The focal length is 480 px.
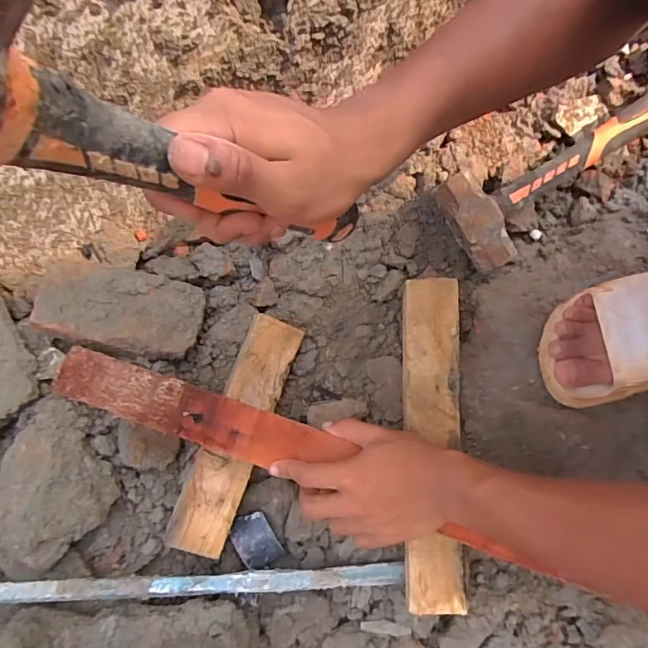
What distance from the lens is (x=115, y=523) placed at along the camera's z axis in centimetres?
50.8

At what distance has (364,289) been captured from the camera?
0.56 metres

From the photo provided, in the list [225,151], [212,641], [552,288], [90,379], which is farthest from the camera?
[552,288]

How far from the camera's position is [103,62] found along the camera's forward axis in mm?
377

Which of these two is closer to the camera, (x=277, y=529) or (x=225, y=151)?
(x=225, y=151)

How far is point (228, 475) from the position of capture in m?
0.49

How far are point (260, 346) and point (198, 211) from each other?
300 mm

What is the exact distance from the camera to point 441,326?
503 millimetres

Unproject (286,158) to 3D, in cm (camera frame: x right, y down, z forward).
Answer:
(-1.7, -7.5, 21.7)

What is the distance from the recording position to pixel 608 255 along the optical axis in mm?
558

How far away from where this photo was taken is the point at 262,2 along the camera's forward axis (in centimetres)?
39.8

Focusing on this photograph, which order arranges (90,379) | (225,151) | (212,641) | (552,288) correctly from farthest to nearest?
(552,288) → (90,379) → (212,641) → (225,151)

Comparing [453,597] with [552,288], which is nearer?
[453,597]

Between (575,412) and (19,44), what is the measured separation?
587mm

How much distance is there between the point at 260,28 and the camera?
16.22 inches

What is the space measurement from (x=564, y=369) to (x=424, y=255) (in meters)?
0.19

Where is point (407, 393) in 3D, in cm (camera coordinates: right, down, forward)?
(8.5, 7.1, 48.7)

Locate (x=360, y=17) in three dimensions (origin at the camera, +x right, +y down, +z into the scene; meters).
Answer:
(0.033, -0.276, 0.432)

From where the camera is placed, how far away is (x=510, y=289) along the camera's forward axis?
542 mm

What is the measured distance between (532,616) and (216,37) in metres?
0.61

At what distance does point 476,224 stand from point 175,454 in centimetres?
41.2

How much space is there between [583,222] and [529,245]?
0.07 meters

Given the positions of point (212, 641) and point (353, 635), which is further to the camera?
point (353, 635)
